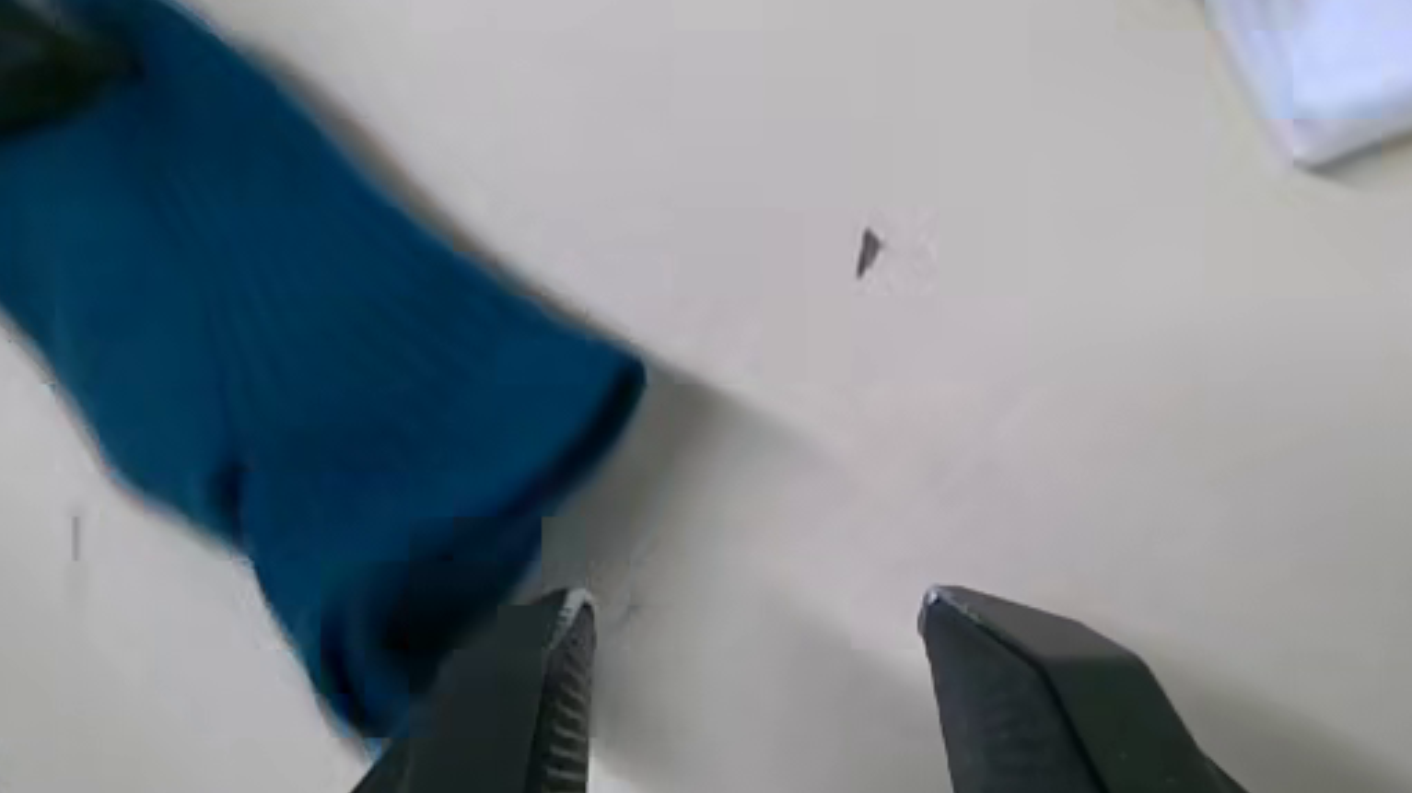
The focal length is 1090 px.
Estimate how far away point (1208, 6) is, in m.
0.14
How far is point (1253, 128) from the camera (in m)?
0.14
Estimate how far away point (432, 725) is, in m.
0.07
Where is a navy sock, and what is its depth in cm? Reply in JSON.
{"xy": [283, 357], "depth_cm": 17.5}
